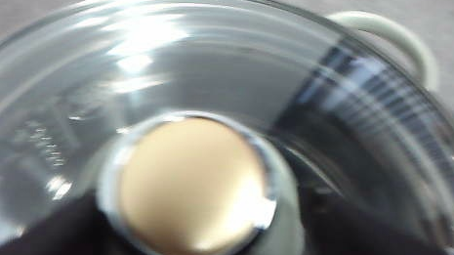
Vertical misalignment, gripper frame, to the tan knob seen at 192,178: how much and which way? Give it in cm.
up: 0.9 cm
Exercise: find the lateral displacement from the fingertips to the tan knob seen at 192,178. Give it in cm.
left: 0.4 cm
